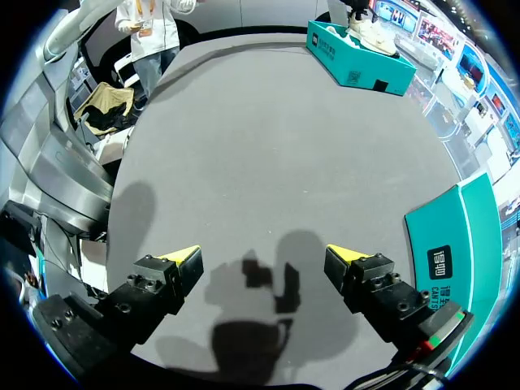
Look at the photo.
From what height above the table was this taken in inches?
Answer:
It's 10.2 inches up.
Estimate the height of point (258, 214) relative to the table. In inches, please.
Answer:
Its height is 0.0 inches.
